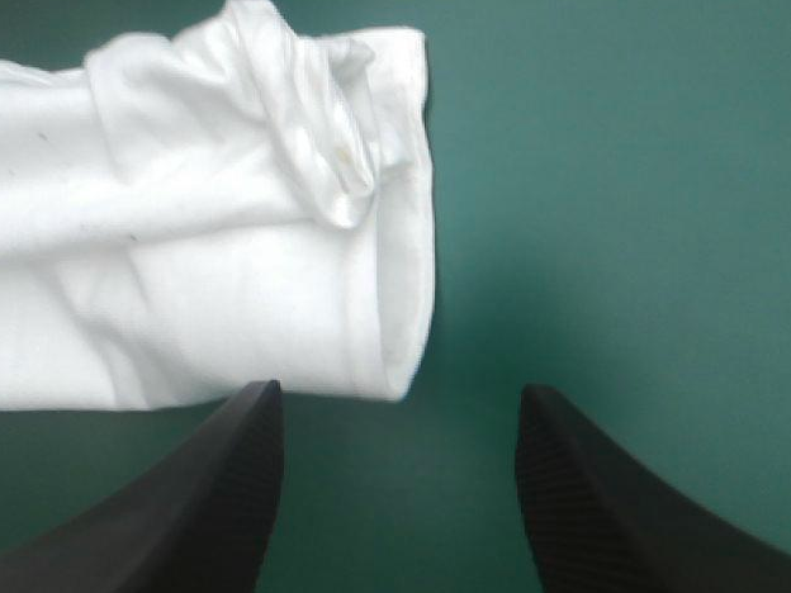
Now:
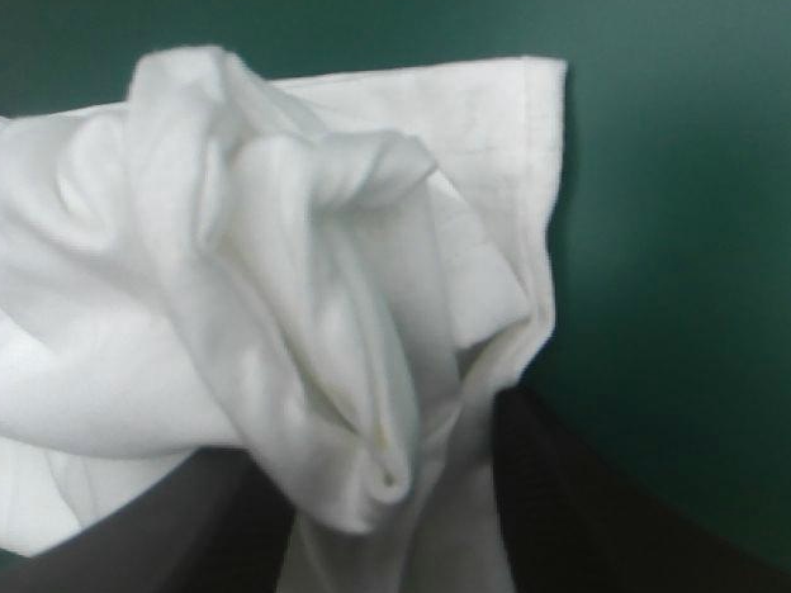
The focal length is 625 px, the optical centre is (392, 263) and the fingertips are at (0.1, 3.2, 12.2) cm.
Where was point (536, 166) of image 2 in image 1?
[416, 79]
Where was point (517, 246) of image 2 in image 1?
[408, 121]
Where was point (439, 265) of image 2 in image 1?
[373, 118]
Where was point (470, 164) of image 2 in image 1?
[381, 81]
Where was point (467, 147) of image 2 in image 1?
[378, 72]
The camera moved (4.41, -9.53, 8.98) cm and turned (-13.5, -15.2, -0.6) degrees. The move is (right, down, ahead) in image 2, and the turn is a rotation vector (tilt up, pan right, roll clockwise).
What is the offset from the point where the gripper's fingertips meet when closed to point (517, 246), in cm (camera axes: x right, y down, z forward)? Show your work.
Match in image 1: (408, 121)
Lens distortion: small
With the camera's turn undone = (408, 121) rotated by (13.5, 15.2, 0.6) degrees = (592, -57)
Parallax in y = -57 - 246 = -303 px
Pixels from centre = -57 - 263 = -320 px
Depth = (focal length * move down - pixels from centre * move ahead) / parallax = (625 * (-9.53) - (-320) * 8.98) / (-303) = (-5956.25 - (-2873.6)) / (-303) = -3082.65 / (-303) = 10.2 cm
Right of the camera = (x - centre x) * depth / focal length = (517 - 392) * 10.2 / 625 = 2.0 cm
Down from the camera = (y - centre y) * depth / focal length = (246 - 263) * 10.2 / 625 = -0.3 cm
From the fingertips = (right, down, depth) - fingertips = (2.0, -0.3, 10.2) - (0.1, 3.2, 12.2) = (1.9, -3.5, -2.0) cm
Between the fingers? no
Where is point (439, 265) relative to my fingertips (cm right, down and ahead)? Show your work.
Match in image 1: (373, 118)
Lens distortion: small
With the camera's turn undone = (373, 118) rotated by (13.5, 15.2, 0.6) degrees = (551, -57)
Parallax in y = -57 - 265 = -322 px
Pixels from centre = -57 - 263 = -320 px
Depth = (focal length * move down - pixels from centre * move ahead) / parallax = (625 * (-9.53) - (-320) * 8.98) / (-322) = (-5956.25 - (-2873.6)) / (-322) = -3082.65 / (-322) = 9.6 cm
Right of the camera = (x - centre x) * depth / focal length = (439 - 392) * 9.6 / 625 = 0.7 cm
Down from the camera = (y - centre y) * depth / focal length = (265 - 263) * 9.6 / 625 = 0.0 cm
From the fingertips = (right, down, depth) - fingertips = (0.7, 0.0, 9.6) - (0.1, 3.2, 12.2) = (0.6, -3.2, -2.6) cm
Between the fingers? no
